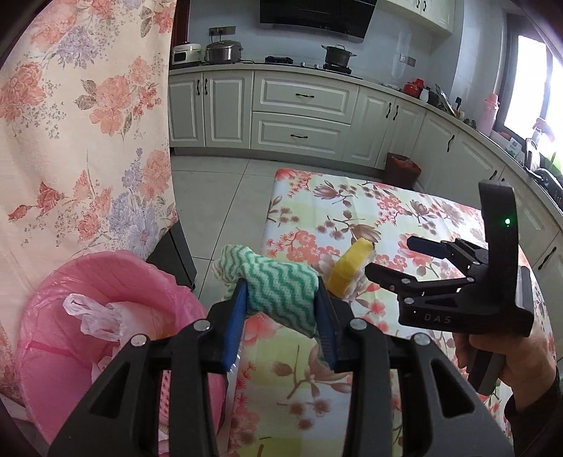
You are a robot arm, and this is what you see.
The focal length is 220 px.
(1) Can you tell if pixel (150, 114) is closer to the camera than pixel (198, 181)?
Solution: Yep
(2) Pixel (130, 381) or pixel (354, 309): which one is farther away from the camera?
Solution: pixel (354, 309)
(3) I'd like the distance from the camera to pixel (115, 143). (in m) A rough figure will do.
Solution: 0.29
